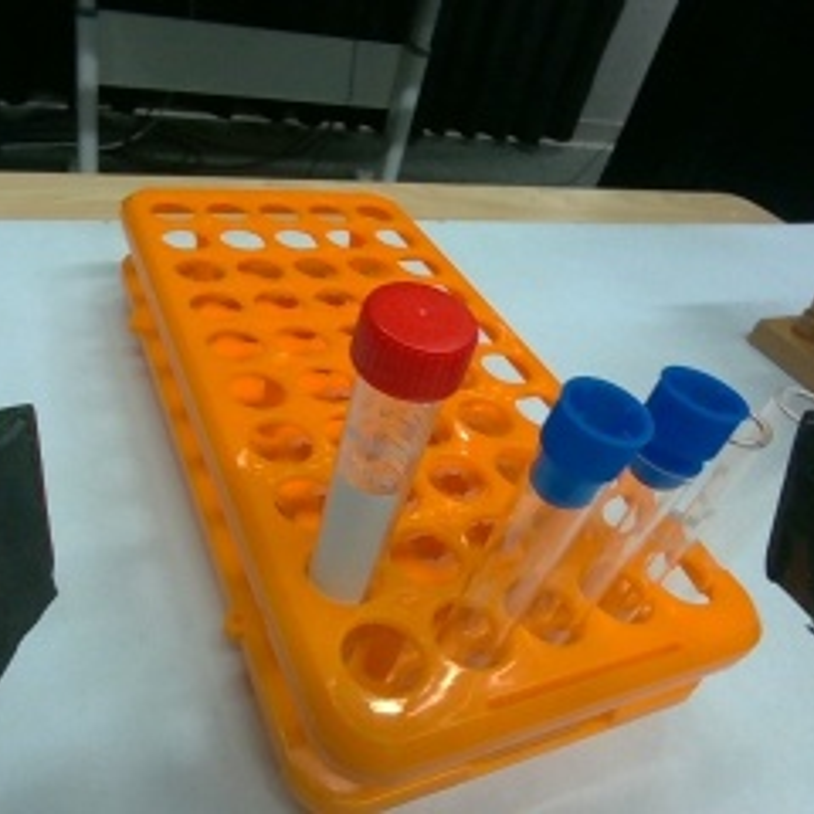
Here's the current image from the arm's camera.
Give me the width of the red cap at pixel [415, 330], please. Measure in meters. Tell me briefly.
Just about 0.019 metres.

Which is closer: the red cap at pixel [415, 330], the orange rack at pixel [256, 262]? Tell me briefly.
The red cap is closest.

